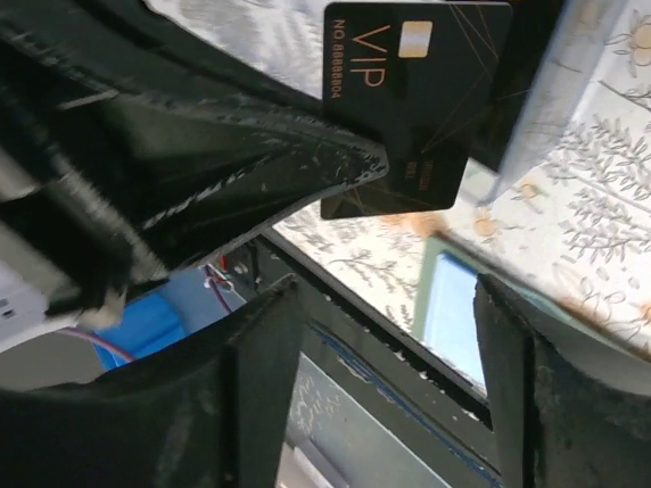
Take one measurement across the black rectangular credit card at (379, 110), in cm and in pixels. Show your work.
Physical size ≈ 5.2 cm
Edge pixels: (325, 109), (481, 112)
Size in pixels = √((481 − 325)² + (112 − 109)²) = 156 px
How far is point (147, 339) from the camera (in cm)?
80.6
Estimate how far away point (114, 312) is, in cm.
13.7
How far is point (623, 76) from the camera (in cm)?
20.5
